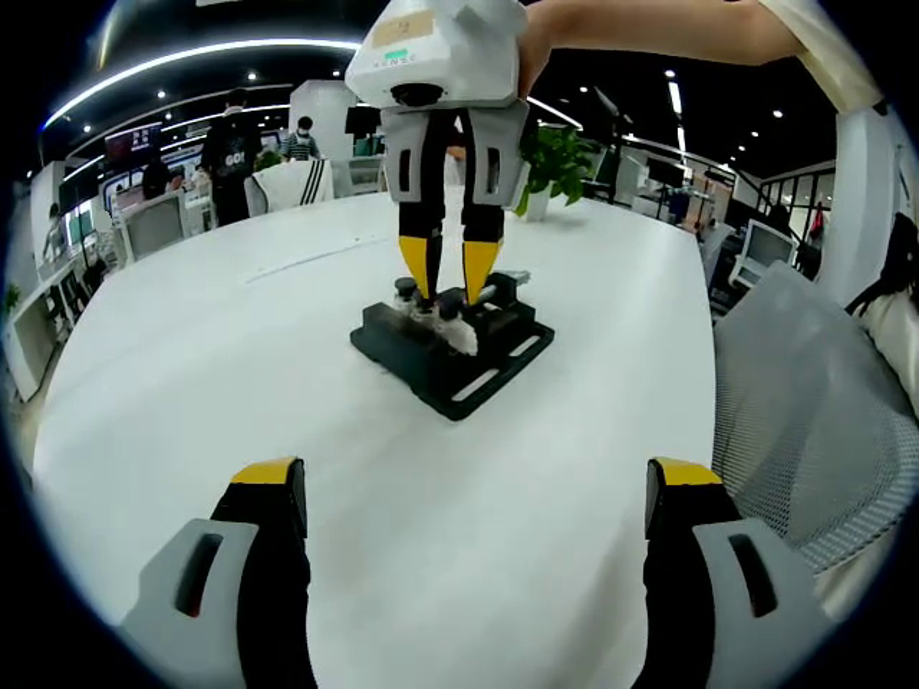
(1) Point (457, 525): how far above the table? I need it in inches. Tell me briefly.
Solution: Measured up from the table, point (457, 525) is at 0.0 inches.
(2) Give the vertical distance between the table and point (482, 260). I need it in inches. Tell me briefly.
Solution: Measured up from the table, point (482, 260) is at 4.0 inches.
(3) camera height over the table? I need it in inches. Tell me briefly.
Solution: The camera is 6.3 inches above the table.
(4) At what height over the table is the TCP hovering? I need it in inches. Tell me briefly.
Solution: To bring its tips level with the table, the hand must descend 1.9 inches.
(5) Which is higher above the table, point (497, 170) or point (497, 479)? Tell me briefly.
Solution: Of point (497, 170) and point (497, 479), point (497, 170) is higher.
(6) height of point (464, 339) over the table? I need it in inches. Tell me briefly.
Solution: Relative to the table, the height of point (464, 339) is 1.5 inches.
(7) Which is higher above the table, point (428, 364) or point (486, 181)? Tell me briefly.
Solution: The one that's higher is point (486, 181).
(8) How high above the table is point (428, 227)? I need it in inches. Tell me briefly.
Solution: Point (428, 227) is 4.6 inches above the table.
